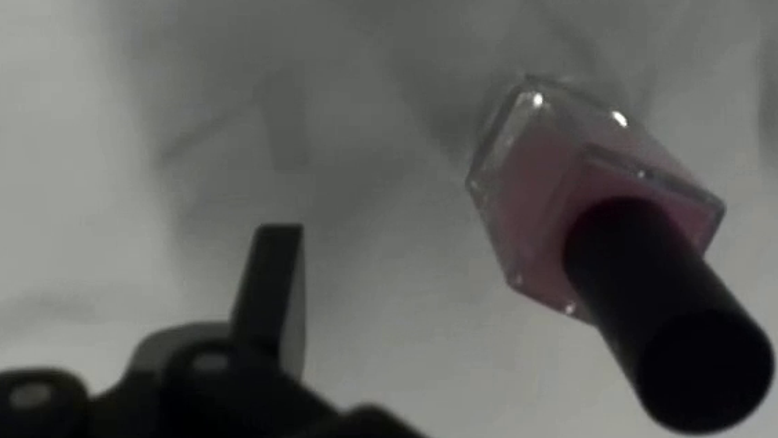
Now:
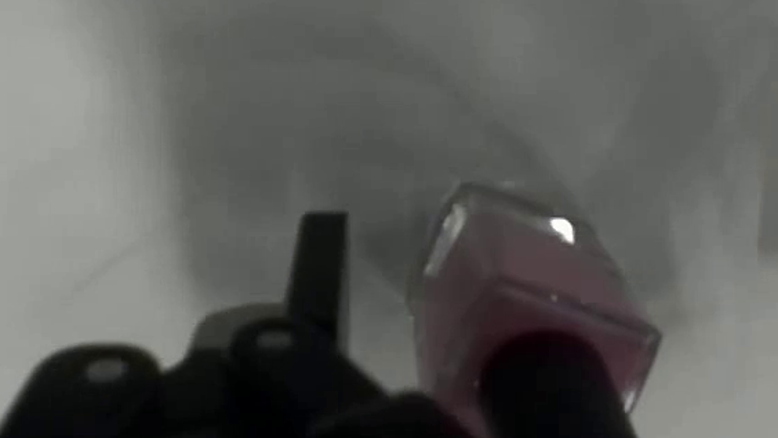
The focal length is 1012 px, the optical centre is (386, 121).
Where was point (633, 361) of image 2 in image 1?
[703, 229]
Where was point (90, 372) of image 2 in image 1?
on the gripper
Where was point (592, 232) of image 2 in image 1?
[641, 126]
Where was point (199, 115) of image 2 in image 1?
out of view
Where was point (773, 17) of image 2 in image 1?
out of view
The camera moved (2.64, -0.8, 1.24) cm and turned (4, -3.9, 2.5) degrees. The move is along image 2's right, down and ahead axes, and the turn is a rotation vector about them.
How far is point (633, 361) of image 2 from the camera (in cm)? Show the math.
Match in image 1: (703, 229)
Lens distortion: small
Corrected for the turn = (703, 229) rotated by (-4, 3.9, -2.5) degrees = (790, 289)
Parallax in x = 790 - 633 = 157 px
Pixels from centre = 790 - 386 = 404 px
Depth = (focal length * move right - pixels from centre * move ahead) / parallax = (1012 * 2.64 - 404 * 1.24) / 157 = (2671.68 - 500.96) / 157 = 2170.72 / 157 = 13.8 cm
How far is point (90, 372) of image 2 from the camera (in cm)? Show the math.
Match in image 1: it moves with the camera, so can't triangulate
Depth ≈ 11.0 cm
